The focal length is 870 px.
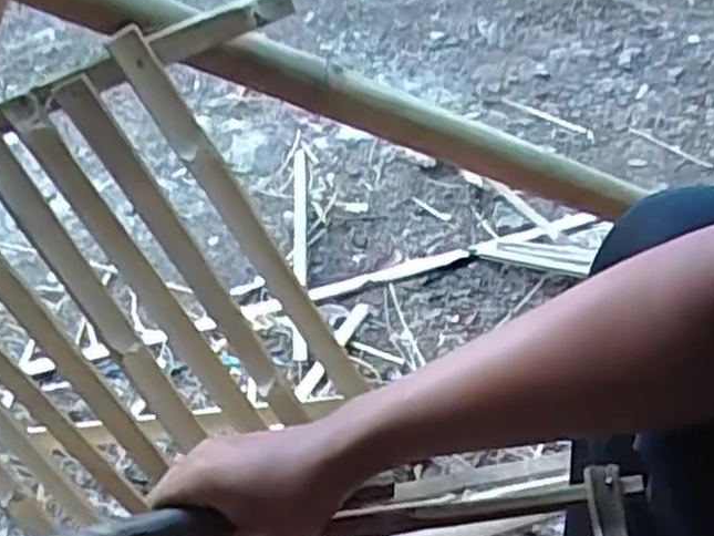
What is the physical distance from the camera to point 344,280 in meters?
1.297

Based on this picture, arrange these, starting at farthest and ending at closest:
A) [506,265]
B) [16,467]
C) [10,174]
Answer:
[506,265]
[16,467]
[10,174]

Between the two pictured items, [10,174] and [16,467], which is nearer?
[10,174]

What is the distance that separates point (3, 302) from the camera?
0.832 meters

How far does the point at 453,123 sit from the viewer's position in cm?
84.5

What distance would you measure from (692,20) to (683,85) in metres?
0.200

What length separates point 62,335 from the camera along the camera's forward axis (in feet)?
2.796

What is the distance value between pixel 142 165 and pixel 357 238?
1.970ft

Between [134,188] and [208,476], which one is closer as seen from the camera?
[208,476]

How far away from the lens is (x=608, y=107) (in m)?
1.502

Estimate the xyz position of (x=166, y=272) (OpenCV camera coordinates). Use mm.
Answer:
(-174, 8, 849)

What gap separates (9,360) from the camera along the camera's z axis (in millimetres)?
862

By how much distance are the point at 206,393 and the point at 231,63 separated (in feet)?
1.105

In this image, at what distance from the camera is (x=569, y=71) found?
1596 mm

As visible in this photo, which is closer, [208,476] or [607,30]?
[208,476]

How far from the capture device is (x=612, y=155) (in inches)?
56.11

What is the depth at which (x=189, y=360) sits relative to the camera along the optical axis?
898mm

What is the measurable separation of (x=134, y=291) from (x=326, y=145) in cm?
76.0

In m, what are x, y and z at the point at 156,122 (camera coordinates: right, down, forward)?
(-0.166, -0.119, 0.790)

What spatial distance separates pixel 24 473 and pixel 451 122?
53.6 cm

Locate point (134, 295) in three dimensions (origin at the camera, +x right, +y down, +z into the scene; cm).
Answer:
(-20.5, 2.9, 85.4)

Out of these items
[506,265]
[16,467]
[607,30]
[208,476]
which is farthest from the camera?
[607,30]

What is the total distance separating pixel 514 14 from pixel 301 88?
111.4 centimetres
